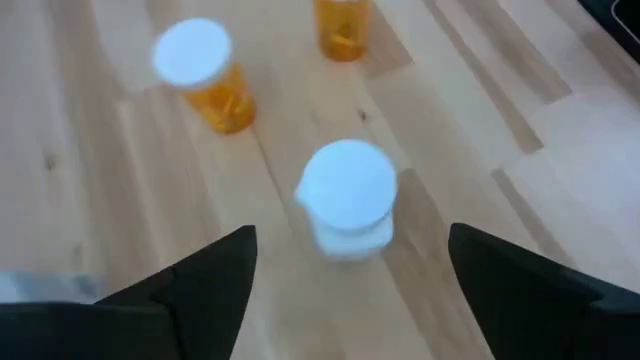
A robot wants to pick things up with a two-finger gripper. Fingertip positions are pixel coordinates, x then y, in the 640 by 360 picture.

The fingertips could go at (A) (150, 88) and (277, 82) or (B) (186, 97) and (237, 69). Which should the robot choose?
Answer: A

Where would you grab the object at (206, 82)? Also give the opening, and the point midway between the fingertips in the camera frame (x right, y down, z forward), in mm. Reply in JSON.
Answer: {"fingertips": [[166, 108], [256, 58]], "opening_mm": 66, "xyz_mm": [-72, -65, 209]}

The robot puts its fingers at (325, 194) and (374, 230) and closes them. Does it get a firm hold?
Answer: No

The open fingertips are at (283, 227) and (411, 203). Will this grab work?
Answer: Yes

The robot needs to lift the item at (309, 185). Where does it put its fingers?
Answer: [[282, 209], [414, 210]]

